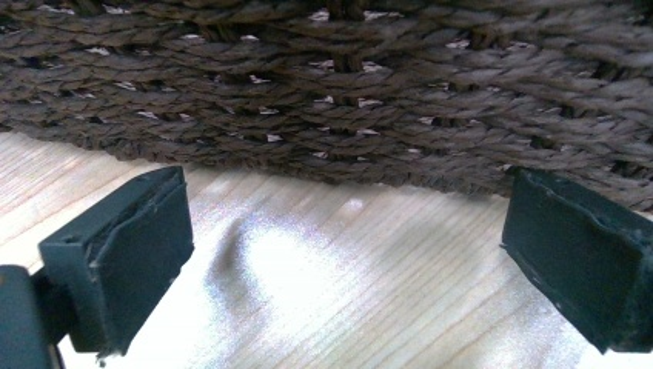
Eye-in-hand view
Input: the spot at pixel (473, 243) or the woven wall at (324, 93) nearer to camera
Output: The woven wall at (324, 93)
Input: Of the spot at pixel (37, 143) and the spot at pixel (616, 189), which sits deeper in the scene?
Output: The spot at pixel (37, 143)
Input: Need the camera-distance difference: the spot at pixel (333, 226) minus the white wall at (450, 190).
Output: Not in the image
